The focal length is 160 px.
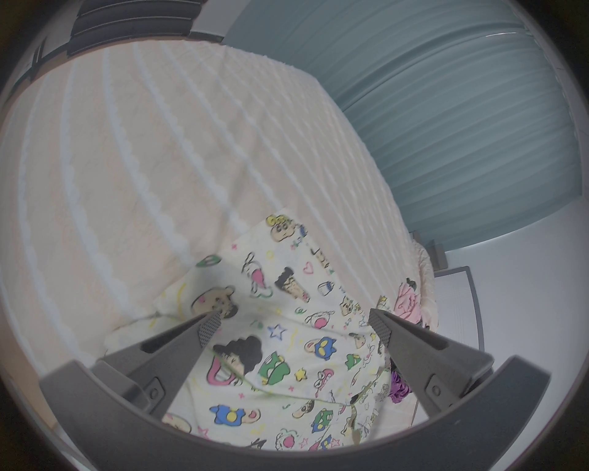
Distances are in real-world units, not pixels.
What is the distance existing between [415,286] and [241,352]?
88.8cm

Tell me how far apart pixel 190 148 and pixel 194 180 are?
0.05 metres

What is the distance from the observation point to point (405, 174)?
114.7 cm

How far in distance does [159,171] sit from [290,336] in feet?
0.88

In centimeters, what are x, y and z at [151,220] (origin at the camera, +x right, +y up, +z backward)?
(-14.9, 1.6, -13.2)

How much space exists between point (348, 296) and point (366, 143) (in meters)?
1.34

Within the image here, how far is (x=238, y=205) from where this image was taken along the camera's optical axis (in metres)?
0.21

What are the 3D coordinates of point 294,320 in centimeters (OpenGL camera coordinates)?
(0.0, -12.0, -20.9)

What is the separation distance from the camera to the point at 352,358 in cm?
25.9

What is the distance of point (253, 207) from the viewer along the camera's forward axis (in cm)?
22.3

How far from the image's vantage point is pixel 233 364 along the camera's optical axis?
0.441 ft

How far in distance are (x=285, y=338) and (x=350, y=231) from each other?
304 millimetres

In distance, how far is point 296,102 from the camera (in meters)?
0.44

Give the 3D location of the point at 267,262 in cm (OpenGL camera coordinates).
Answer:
(-3.6, -3.7, -21.1)

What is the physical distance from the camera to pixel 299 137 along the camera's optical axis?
0.37 m

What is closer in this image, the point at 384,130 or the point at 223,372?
the point at 223,372

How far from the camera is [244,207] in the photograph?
214 mm

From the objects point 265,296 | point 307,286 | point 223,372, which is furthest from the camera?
point 307,286

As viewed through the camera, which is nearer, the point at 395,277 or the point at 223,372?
the point at 223,372

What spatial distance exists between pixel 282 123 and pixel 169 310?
42.4 cm

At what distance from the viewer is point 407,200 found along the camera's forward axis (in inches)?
49.84

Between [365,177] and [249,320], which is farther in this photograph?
[365,177]

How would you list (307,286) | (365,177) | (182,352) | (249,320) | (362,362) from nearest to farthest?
(182,352) → (249,320) → (307,286) → (362,362) → (365,177)
